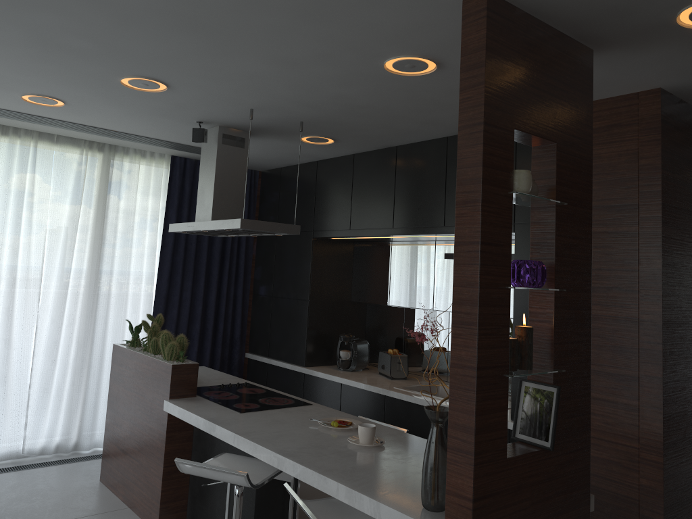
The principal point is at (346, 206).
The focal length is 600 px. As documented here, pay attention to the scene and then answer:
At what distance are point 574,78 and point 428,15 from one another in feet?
2.14

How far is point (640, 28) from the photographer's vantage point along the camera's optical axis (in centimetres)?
229

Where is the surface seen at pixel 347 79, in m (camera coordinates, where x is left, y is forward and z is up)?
(-0.01, 3.07, 0.65)

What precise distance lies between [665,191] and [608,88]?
1.89 ft

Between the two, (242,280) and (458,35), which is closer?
(458,35)

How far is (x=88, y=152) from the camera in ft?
16.4

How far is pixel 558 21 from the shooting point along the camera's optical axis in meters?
2.27

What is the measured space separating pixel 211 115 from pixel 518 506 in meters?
2.92

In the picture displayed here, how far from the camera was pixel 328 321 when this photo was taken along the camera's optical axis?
17.3 feet

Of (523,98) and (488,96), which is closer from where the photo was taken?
(488,96)

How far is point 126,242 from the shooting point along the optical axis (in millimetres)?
5178

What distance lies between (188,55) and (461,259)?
1685 mm

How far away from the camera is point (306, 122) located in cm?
399

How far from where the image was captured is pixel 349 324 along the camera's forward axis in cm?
541

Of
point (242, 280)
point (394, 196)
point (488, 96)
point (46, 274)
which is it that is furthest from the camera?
point (242, 280)

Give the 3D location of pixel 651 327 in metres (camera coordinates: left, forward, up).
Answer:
(-1.45, 2.83, -0.57)

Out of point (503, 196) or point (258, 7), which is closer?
point (503, 196)

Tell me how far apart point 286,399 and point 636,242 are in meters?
2.23

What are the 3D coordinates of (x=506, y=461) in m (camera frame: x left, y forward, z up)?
(-0.53, 1.98, -0.85)

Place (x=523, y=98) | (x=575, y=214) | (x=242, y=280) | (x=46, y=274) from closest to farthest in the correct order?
1. (x=523, y=98)
2. (x=575, y=214)
3. (x=46, y=274)
4. (x=242, y=280)

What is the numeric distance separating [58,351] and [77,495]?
1229 millimetres

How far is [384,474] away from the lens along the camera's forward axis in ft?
7.95

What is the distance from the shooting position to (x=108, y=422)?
4269 mm
